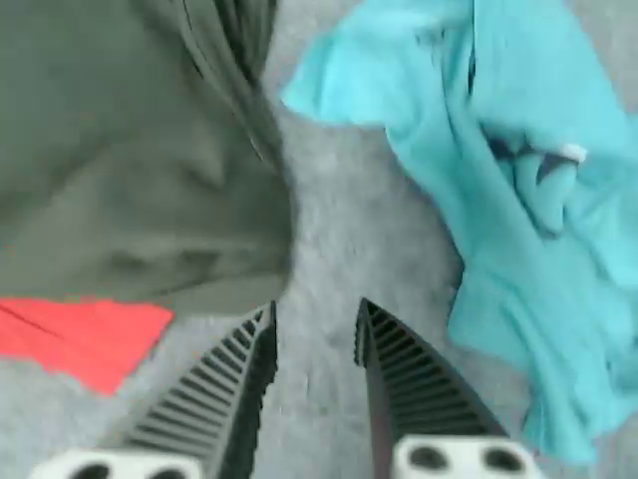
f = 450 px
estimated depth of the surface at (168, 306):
23 cm
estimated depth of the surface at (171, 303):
23 cm
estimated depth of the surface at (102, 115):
20 cm
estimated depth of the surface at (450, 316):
27 cm
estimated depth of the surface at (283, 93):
26 cm
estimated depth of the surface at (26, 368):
25 cm
